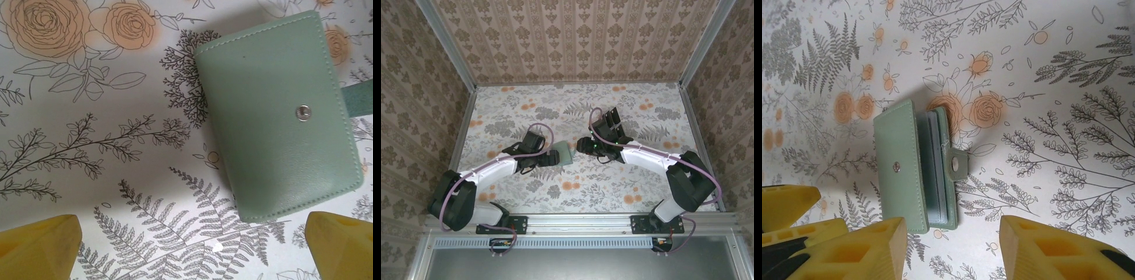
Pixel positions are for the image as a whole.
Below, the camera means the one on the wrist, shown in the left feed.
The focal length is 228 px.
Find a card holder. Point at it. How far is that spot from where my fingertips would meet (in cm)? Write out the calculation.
Where the fingertips would meet: pixel (192, 223), depth ≈ 9.4 cm
Card holder: pixel (274, 116), depth ≈ 12.4 cm
Ahead = object depth - fingertip depth = 12.4 - 9.4 = 3.0 cm
Right of the fingertips ≈ 4.5 cm
Down from the fingertips ≈ -4.7 cm
Distance = sqrt(ahead^2 + right^2 + down^2) = sqrt(3.0^2 + 4.5^2 + (-4.7)^2) = 7.2 cm
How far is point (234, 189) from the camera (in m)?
0.137
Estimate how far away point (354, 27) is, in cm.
17.3
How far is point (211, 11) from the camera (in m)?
0.140
